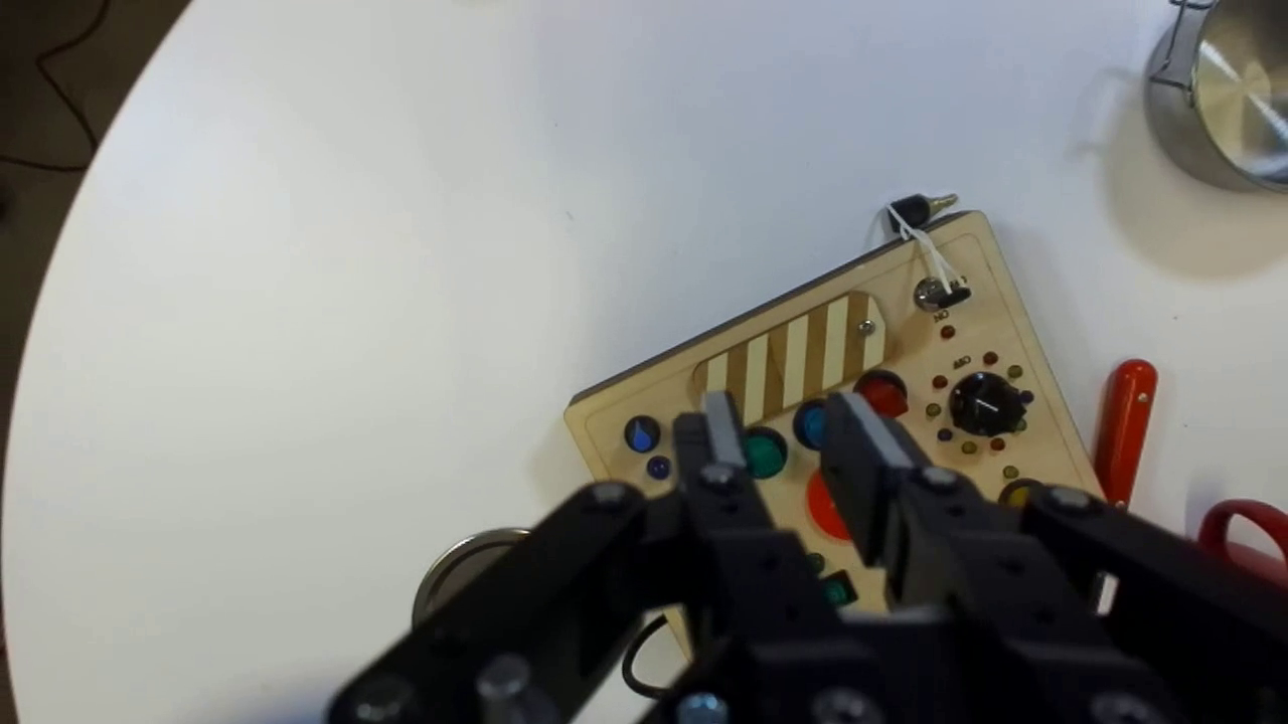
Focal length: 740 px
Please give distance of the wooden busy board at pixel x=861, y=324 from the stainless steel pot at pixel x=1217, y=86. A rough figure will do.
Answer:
~0.17 m
